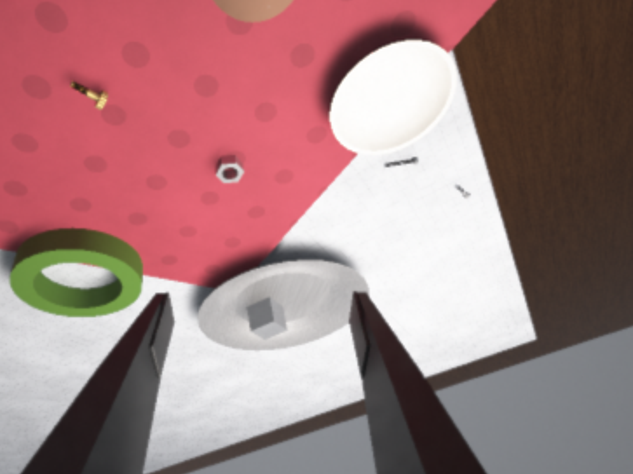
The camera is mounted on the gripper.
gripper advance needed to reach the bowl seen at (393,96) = 20 centimetres
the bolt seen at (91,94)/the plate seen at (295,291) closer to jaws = The bolt
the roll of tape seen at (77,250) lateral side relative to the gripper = Left
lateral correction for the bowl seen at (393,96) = Right
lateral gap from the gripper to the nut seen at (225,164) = Left: 3 centimetres
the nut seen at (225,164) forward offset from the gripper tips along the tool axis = 19 centimetres
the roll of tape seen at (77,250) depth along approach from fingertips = 17 centimetres
